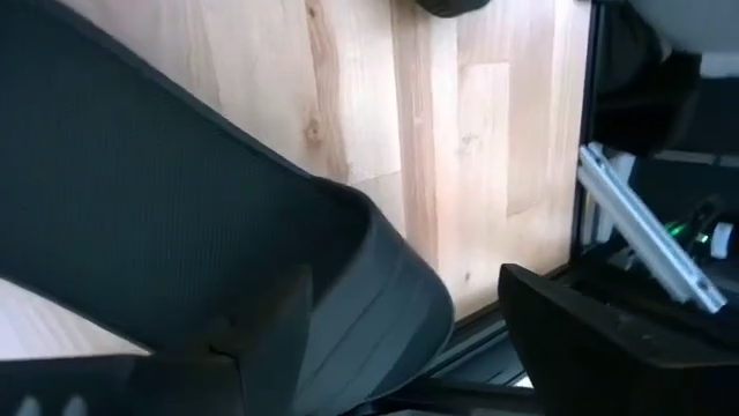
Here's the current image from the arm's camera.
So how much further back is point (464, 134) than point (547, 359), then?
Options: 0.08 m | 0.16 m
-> 0.16 m
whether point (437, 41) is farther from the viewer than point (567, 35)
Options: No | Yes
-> No
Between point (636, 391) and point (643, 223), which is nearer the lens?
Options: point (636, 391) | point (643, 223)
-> point (636, 391)
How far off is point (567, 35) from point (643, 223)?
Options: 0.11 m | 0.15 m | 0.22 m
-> 0.15 m
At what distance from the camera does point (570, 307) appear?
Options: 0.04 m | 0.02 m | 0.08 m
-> 0.08 m
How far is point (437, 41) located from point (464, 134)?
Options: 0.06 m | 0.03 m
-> 0.06 m
